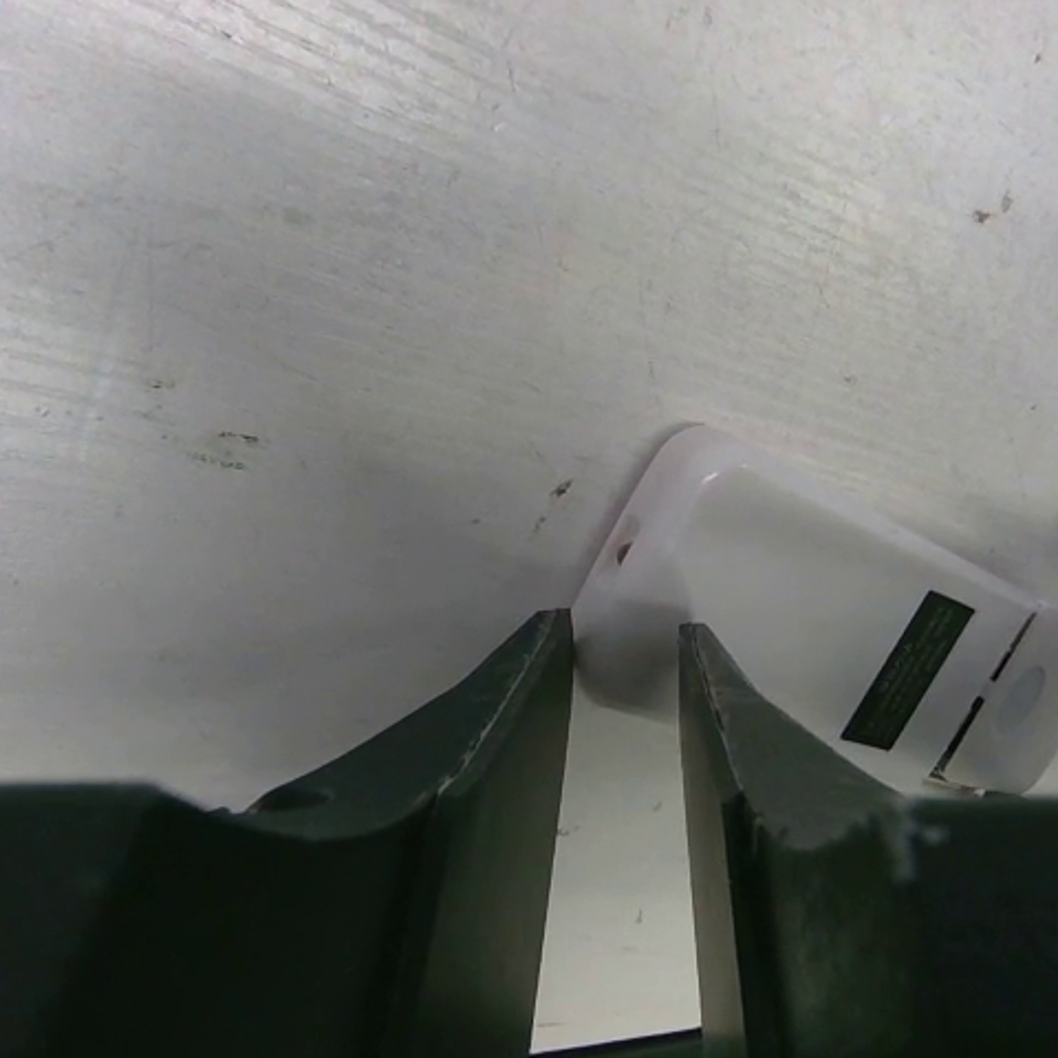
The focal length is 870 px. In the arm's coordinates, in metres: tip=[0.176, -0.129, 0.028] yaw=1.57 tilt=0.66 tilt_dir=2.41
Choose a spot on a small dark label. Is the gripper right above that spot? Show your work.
Small dark label: pixel (924, 649)
Spot straight below the gripper: (620, 635)
Offset right in the picture ≈ 0.069 m
Offset up in the picture ≈ -0.018 m
Picture right, in the arm's axes = (cos(yaw), sin(yaw)) = (cos(1.57), sin(1.57)) = (0.001, 1.000)
Picture up, in the arm's axes = (-sin(yaw), cos(yaw)) = (-1.000, 0.001)
Move = offset right · picture right + offset up · picture up = 0.069 · (0.001, 1.000) + (-0.018) · (-1.000, 0.001) = (0.018, 0.069) m
Goal = tip + move = (0.176, -0.129) + (0.018, 0.069) = (0.194, -0.060) m
Distance to move = √(0.018² + 0.069²) = 0.071 m
Lined up (within 0.02 m)? 0.071 ≥ 0.02, so no
